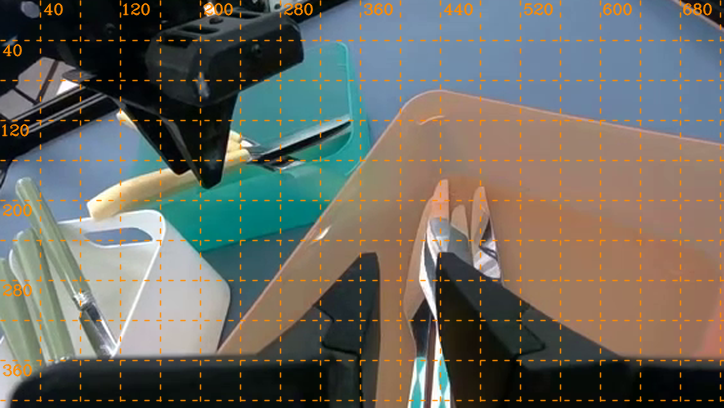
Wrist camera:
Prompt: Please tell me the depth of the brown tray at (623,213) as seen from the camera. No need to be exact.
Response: 24cm

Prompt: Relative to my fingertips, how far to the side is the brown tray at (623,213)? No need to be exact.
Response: right: 14cm

